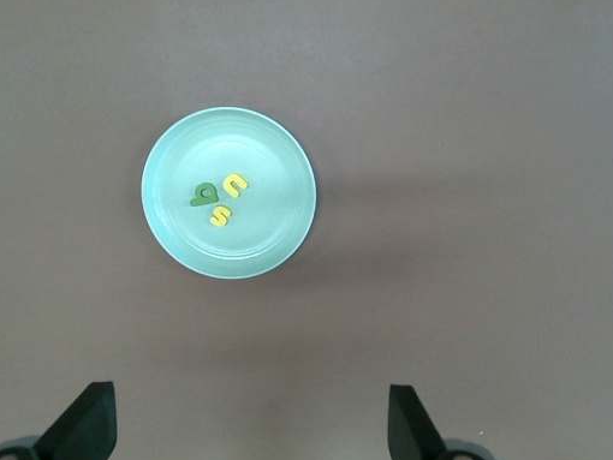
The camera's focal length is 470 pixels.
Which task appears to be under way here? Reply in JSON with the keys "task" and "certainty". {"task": "picking up toy letters from a plate or placing them on it", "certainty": "medium"}
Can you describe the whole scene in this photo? A round, shallow dish holding three small letter-shaped pieces sits on a plain, greyish-brown surface. Two dark gripper fingers reach in from the bottom edge, and soft shadows fall across the surface.
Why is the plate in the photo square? The plate isn't square; it's round.
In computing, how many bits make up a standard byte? A standard byte is made up of eight bits.
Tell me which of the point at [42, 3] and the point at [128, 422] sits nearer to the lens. point at [42, 3]
